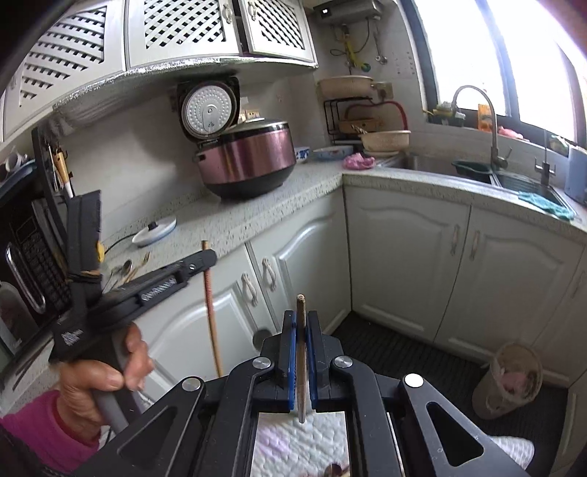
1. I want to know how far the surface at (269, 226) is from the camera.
58 centimetres
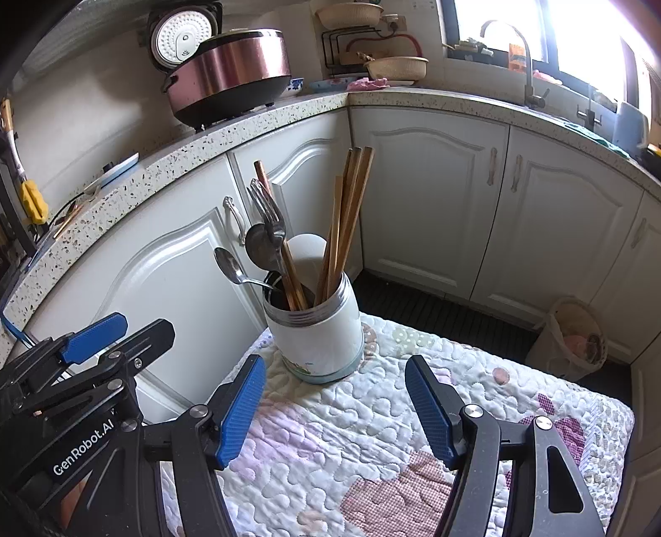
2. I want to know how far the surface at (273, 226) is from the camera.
24 centimetres
